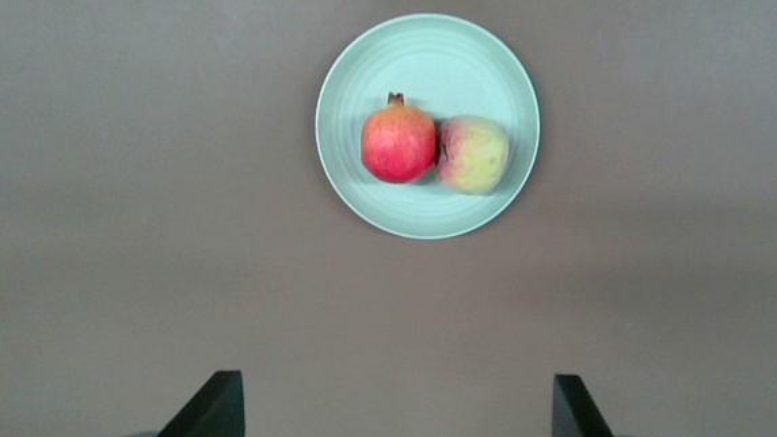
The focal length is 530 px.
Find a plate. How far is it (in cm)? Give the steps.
Pixel: (450, 67)
Edge pixels: (315, 126), (539, 126)
Size in the image = 539 - 315 = 224 px
Actual size ~ 22.5 cm
Depth = focal length * actual size / size in the image = 530 * 22.5 / 224 = 53.2 cm
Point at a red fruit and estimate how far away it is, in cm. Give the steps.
Pixel: (399, 135)
Edge pixels: (371, 171), (425, 114)
Size in the image = sqrt((425 - 371)**2 + (171 - 114)**2) = 79 px
Actual size ~ 7.5 cm
Depth = focal length * actual size / size in the image = 530 * 7.5 / 79 = 50.3 cm
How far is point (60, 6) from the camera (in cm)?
53.6
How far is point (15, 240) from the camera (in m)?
0.591
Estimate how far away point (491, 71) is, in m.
0.532
